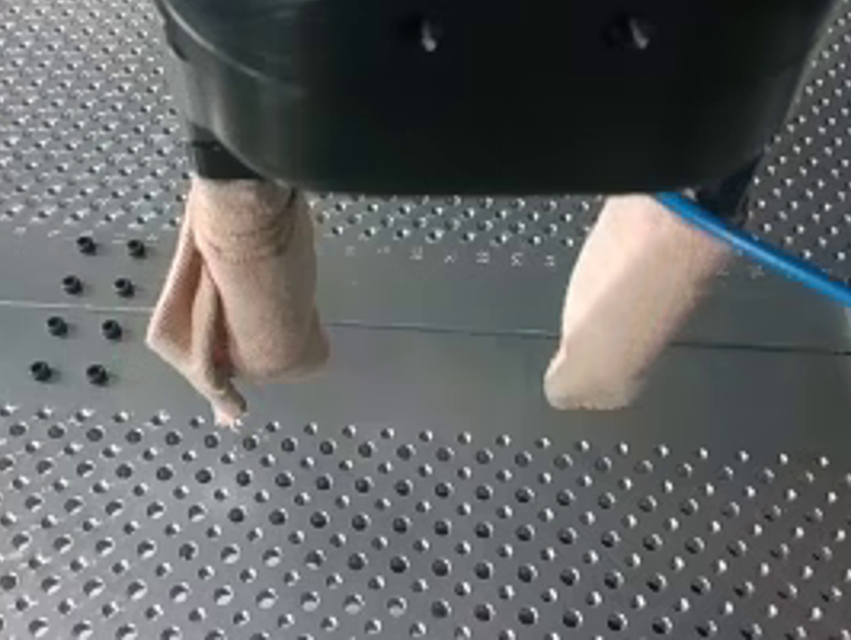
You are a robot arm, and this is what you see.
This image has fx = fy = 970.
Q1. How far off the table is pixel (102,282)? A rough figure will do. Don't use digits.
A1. zero millimetres

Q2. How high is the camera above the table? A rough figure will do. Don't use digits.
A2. four hundred forty-four millimetres

